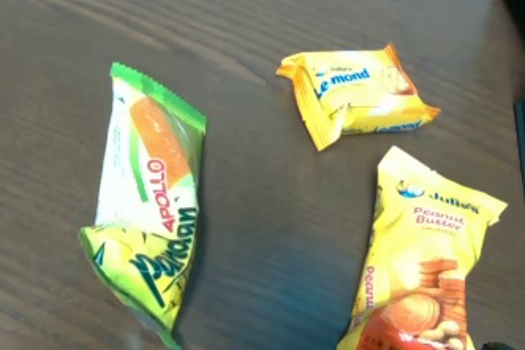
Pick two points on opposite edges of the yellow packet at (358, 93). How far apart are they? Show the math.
Physical size ≈ 4.9 cm
Edges: (349, 52), (367, 132)
Size in pixels = √((367 − 349)² + (132 − 52)²) = 82 px
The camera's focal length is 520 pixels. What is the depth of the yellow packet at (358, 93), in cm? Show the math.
Distance from the camera = focal length × physical size / size in pixels = 520 × 4.9 / 82 = 31.1 cm
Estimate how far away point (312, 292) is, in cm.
23.2
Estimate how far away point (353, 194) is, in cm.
27.1
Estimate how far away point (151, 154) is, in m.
0.220
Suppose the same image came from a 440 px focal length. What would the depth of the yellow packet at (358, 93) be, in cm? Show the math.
Distance from the camera = focal length × physical size / size in pixels = 440 × 4.9 / 82 = 26.3 cm
